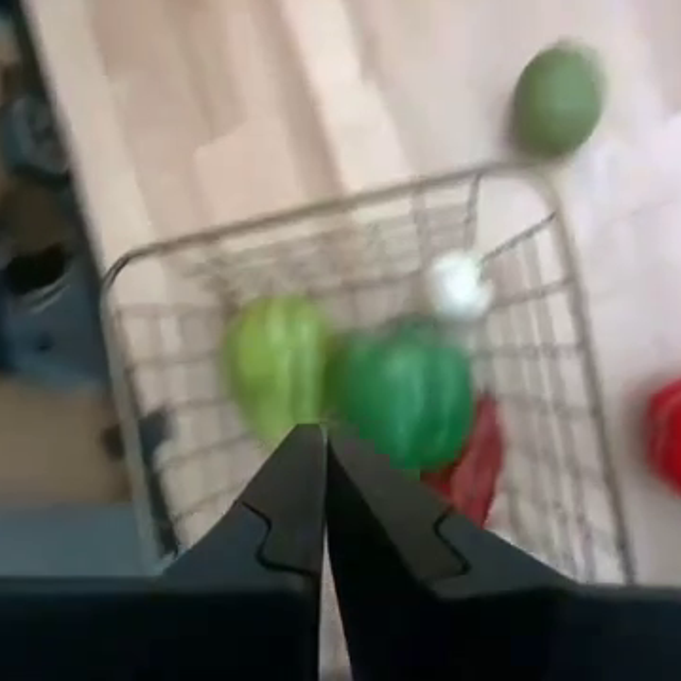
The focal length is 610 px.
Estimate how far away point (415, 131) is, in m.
0.390
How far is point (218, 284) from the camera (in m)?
0.431
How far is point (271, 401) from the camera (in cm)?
36.7
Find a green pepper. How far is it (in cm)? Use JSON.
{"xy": [279, 331], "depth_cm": 36.1}
